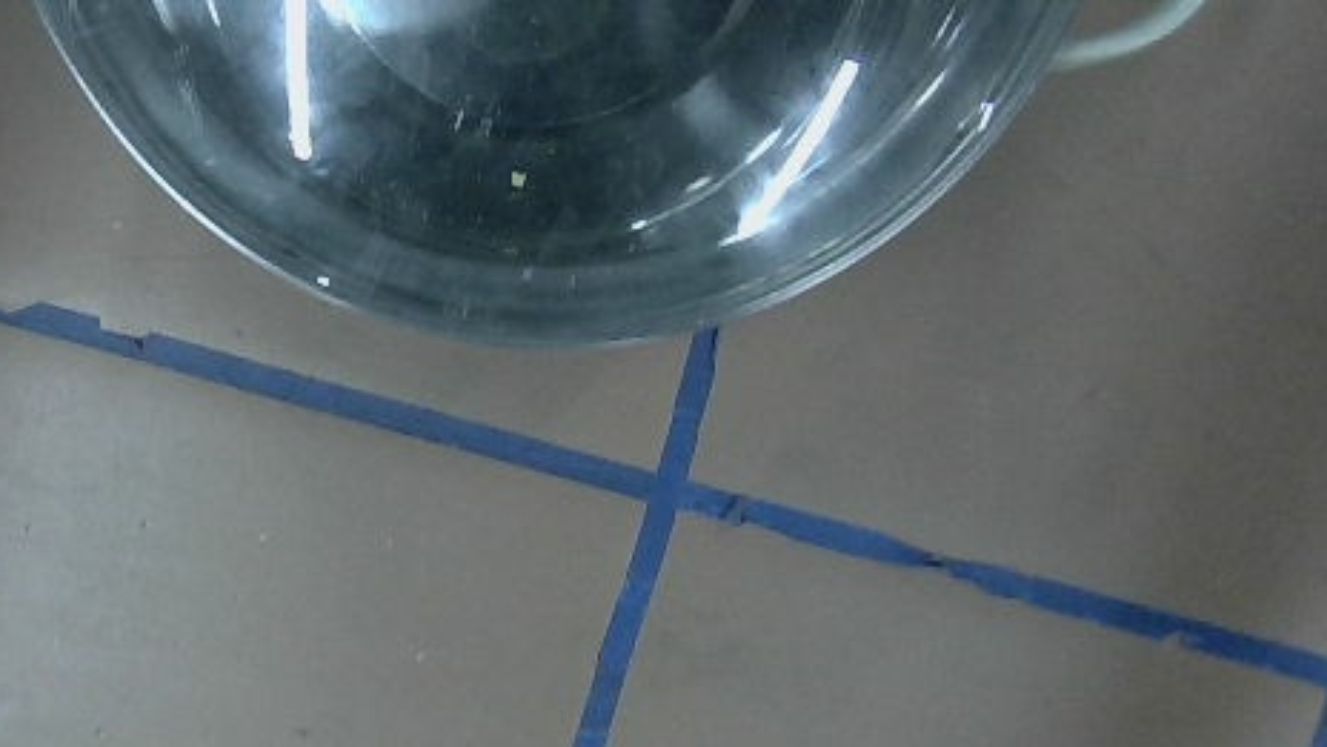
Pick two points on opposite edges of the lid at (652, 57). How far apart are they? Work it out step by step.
True span ≈ 20.6 cm
Edges: (70, 57), (1048, 57)
Apparent span = 1048 - 70 = 978 px
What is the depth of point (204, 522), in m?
0.427
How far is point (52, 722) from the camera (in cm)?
43.4
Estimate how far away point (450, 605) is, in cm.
43.1
